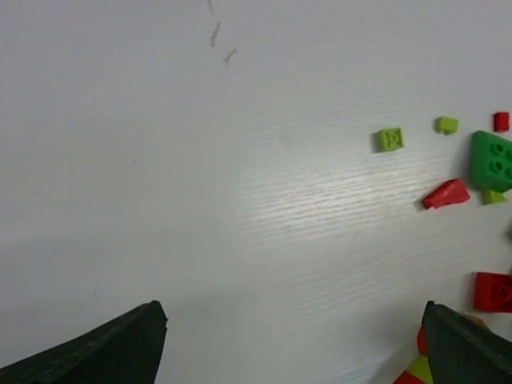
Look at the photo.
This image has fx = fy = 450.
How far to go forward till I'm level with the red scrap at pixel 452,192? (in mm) 187 mm
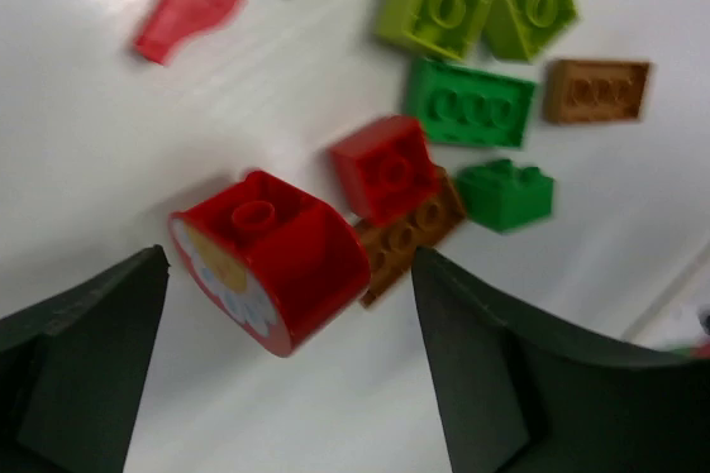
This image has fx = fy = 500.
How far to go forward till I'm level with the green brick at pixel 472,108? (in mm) 87 mm
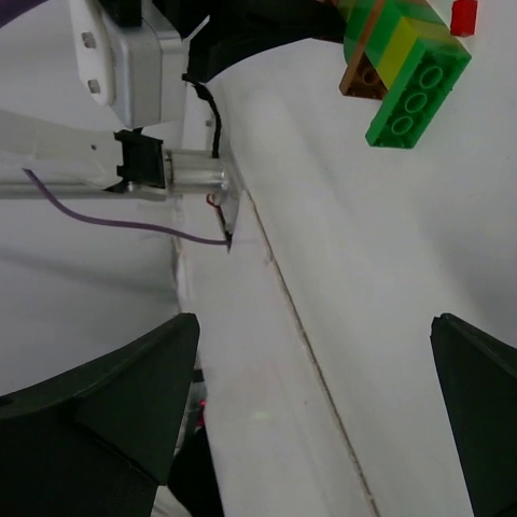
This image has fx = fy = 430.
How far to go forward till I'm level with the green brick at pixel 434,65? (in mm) 132 mm
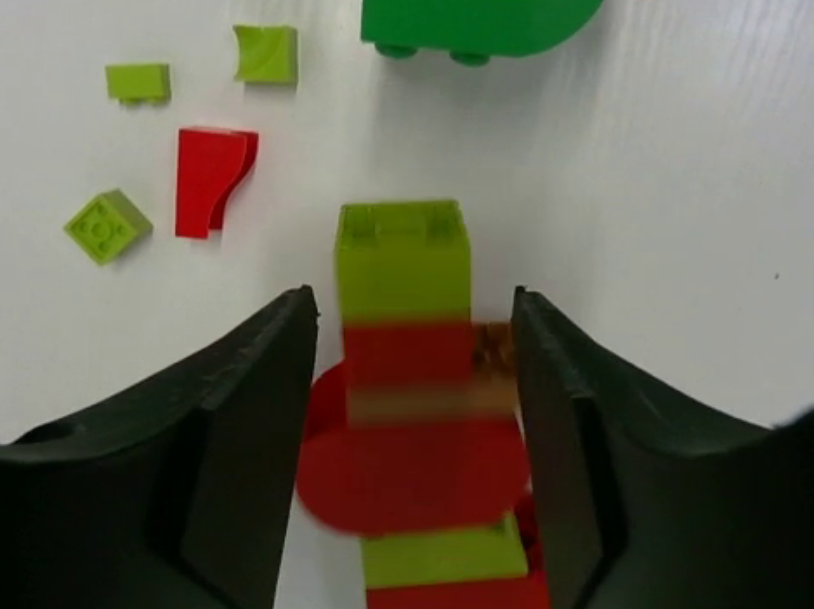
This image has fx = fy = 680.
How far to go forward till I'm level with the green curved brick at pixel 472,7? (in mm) 34 mm
